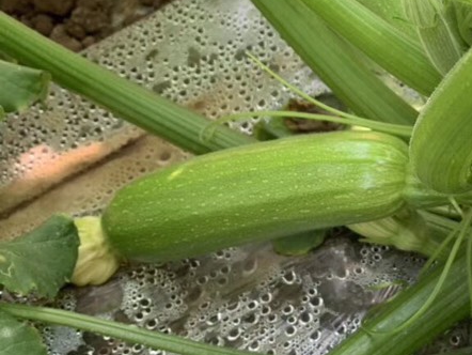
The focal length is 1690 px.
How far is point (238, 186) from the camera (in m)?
0.834
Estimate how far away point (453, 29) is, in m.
0.805
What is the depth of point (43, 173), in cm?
106.2
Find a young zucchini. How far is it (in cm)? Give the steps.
Position in the image: (257, 195)
Endpoints: (104, 228), (406, 161)
Size in the image = √((406 - 104)² + (228 - 161)²) = 309 px
Real size ≈ 15.2 cm
Depth = focal length · real size / size in the image = 1690 · 15.2 / 309 = 83.1 cm
